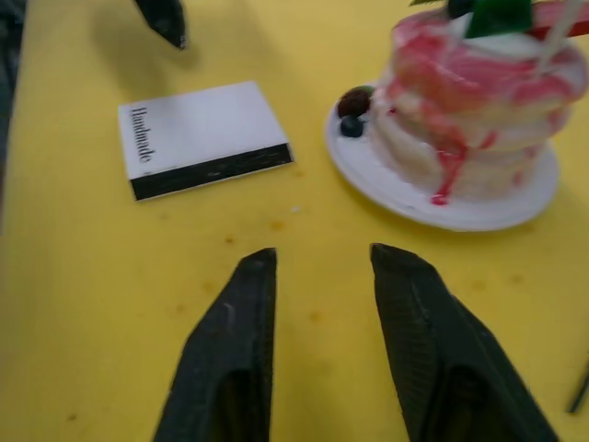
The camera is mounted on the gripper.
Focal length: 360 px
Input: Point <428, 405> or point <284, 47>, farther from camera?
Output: Point <284, 47>, by depth.
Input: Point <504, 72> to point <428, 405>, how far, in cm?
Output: Approximately 12.2 centimeters.
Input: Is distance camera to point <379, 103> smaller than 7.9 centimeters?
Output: No.
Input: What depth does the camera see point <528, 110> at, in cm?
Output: Close to 13.1 centimeters.
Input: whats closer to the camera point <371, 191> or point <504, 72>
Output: Pretty sure it's point <504, 72>.
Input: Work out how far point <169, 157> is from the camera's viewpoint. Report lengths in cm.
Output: I'd say 18.4 centimeters.
